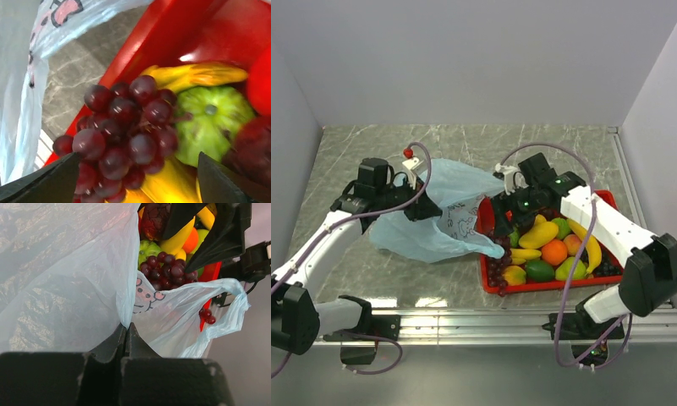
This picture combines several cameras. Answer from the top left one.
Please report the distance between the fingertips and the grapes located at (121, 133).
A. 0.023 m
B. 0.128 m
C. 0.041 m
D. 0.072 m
A.

